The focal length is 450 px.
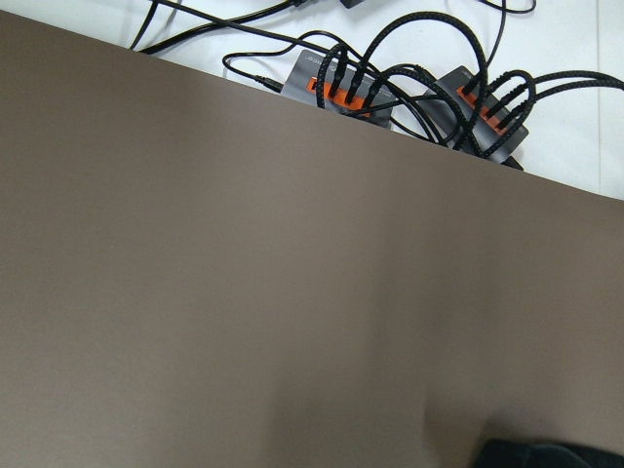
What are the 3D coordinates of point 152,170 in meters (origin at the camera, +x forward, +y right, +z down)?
(0.295, -0.104, -0.043)

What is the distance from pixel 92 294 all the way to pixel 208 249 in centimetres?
7.1

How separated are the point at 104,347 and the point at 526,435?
0.26 m

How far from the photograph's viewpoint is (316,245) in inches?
11.87

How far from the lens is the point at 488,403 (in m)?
0.29

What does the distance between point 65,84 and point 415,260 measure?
26.4cm

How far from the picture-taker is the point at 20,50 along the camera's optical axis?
0.30 metres

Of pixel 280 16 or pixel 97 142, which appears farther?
pixel 280 16

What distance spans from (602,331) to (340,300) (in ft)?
0.64

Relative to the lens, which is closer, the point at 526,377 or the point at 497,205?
the point at 526,377

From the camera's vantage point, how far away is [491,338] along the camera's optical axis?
0.30 meters

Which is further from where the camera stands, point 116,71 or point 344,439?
point 116,71

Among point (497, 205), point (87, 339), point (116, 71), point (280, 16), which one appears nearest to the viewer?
point (87, 339)

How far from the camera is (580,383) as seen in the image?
307mm

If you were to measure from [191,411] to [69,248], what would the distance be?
0.12m

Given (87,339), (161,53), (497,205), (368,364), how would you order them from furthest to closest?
(161,53), (497,205), (368,364), (87,339)

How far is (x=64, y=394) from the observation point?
244 millimetres

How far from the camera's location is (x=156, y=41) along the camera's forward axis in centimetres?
40.8

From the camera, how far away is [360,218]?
0.31 metres

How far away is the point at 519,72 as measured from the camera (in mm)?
383

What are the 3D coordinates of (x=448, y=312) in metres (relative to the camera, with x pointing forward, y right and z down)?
(0.305, 0.092, 0.051)

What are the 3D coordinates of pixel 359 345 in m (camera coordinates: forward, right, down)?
(0.285, 0.029, 0.069)

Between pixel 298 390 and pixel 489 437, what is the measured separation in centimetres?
12.5
